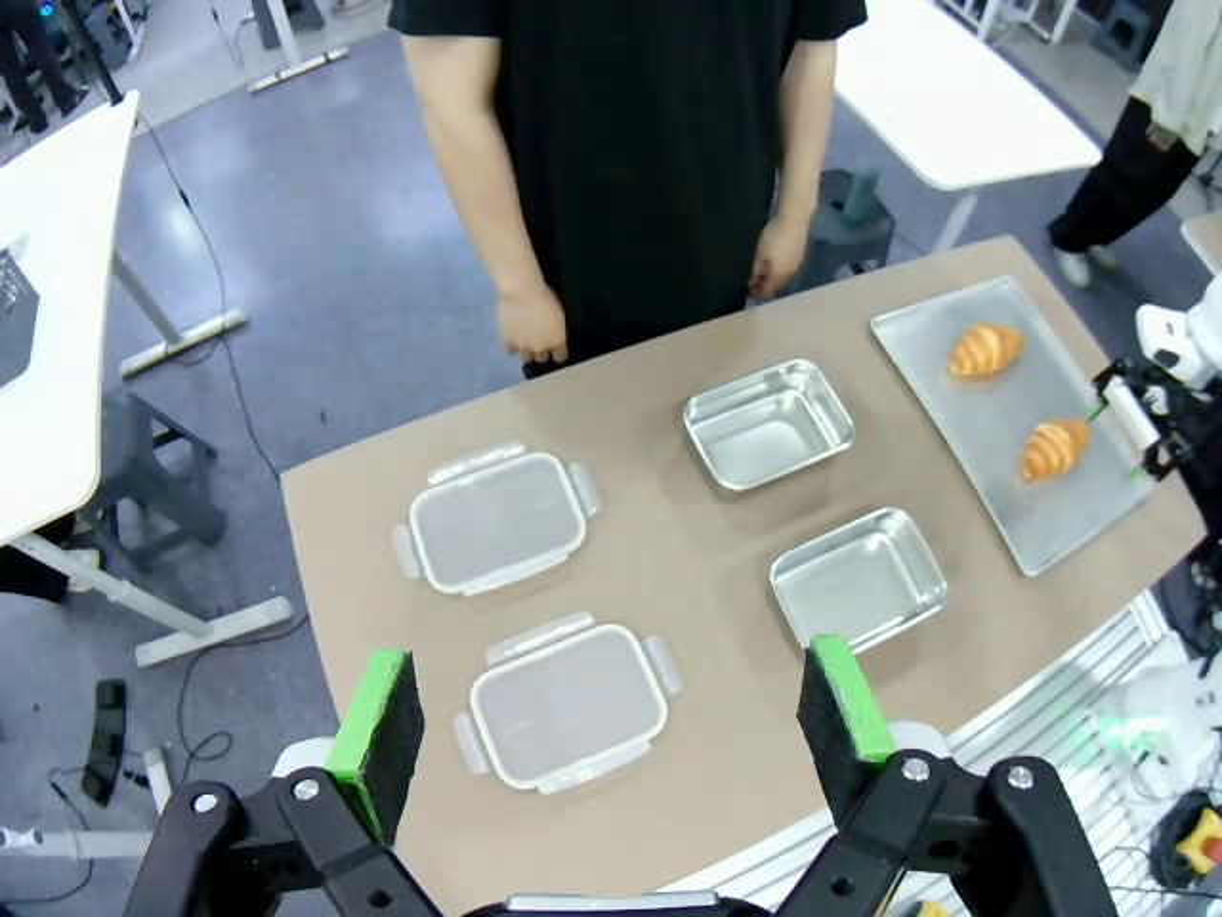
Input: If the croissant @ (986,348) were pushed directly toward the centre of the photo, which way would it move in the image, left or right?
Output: left
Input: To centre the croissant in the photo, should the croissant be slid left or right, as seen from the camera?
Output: left
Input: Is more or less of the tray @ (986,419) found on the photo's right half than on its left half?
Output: more
